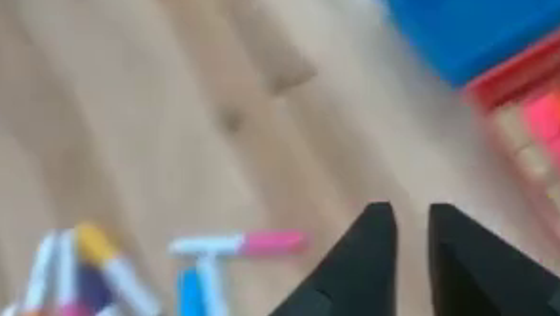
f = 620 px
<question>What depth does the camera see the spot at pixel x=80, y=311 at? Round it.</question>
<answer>about 42 centimetres</answer>
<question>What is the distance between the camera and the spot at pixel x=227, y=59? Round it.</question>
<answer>about 48 centimetres</answer>
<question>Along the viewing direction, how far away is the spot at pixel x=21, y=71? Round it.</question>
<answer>about 52 centimetres</answer>
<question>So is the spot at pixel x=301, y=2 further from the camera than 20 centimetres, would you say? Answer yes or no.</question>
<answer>yes</answer>
